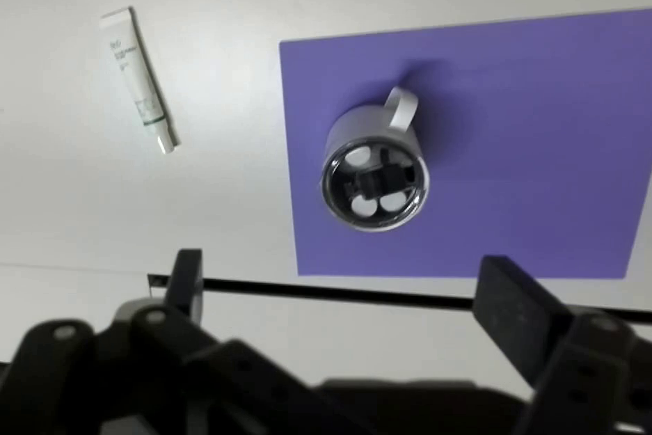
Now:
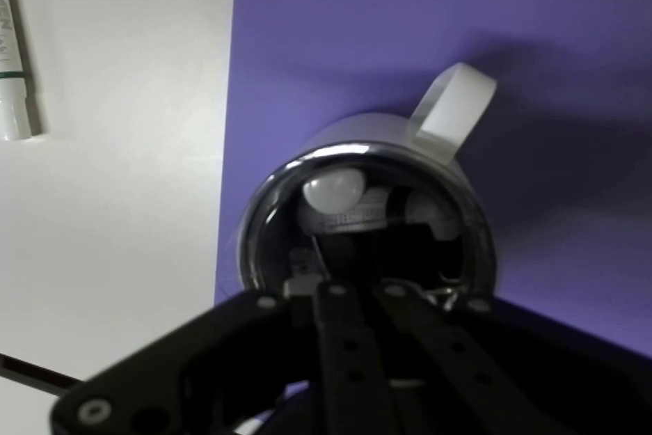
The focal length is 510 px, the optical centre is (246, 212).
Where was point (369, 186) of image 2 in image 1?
[371, 151]
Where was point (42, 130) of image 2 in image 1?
[177, 143]
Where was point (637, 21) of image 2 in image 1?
[481, 44]
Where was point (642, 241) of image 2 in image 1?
[503, 144]
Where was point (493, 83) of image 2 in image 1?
[417, 97]
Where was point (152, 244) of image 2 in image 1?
[251, 195]
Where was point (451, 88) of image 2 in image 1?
[400, 105]
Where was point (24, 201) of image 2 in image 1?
[170, 185]
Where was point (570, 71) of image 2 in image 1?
[455, 71]
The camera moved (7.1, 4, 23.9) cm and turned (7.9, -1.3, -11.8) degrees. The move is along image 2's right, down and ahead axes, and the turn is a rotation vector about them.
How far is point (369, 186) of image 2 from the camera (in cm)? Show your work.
Same point in image 1: (371, 151)
Lens distortion: small
Without the rotation = (371, 151) rotated by (-7.9, 1.3, 11.8) degrees = (385, 249)
Shift in y = 249 − 186 = 63 px
Pixels from centre = 249 − 212 = 37 px
Depth = (focal length × move down − pixels from centre × move ahead) / shift = (510 × 4 − 37 × 23.9) / 63 = (2040 − 884.3) / 63 = 1155.7 / 63 = 18.3 cm
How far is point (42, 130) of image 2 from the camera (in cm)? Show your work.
Same point in image 1: (177, 143)
Lens distortion: small
Without the rotation = (177, 143) rotated by (-7.9, 1.3, 11.8) degrees = (198, 202)
Shift in x = 198 − 42 = 156 px
Pixels from centre = 198 − 246 = -48 px
Depth = (focal length × move right − pixels from centre × move ahead) / shift = (510 × 7.1 − (-48) × 23.9) / 156 = (3621 − (-1147.2)) / 156 = 4768.2 / 156 = 30.6 cm
